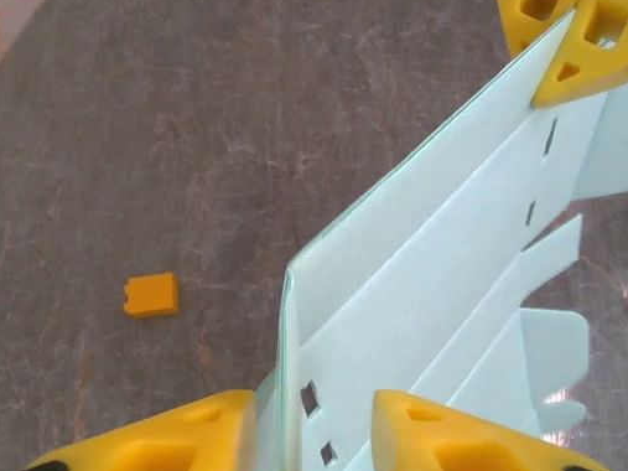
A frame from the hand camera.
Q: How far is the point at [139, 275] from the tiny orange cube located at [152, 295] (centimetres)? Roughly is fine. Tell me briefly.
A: Around 3 centimetres, point to point.
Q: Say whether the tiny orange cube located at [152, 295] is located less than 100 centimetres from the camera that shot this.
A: Yes.
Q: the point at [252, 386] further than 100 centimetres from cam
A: No.
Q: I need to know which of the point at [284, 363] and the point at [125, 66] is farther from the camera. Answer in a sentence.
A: The point at [125, 66] is further away.
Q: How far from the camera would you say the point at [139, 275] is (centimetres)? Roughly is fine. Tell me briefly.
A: Estimated at 44 centimetres.
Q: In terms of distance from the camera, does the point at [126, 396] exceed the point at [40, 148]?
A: No.
